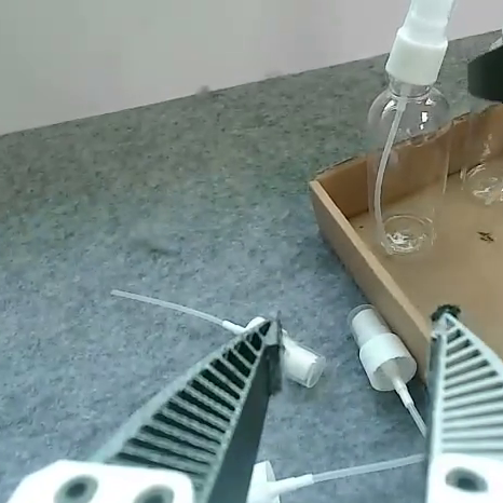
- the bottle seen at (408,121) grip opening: 0.04 m
